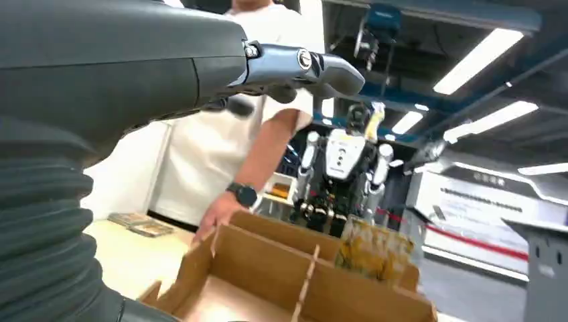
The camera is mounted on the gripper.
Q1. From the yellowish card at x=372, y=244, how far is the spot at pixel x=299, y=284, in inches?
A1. ~3.0 inches

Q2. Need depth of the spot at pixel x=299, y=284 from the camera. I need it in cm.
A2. About 25.7 centimetres.

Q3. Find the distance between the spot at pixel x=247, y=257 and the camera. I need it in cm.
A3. About 27.5 centimetres from the camera.

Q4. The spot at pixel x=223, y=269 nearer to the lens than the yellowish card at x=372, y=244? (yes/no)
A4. No

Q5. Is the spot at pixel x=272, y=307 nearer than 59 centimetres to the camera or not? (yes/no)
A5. Yes

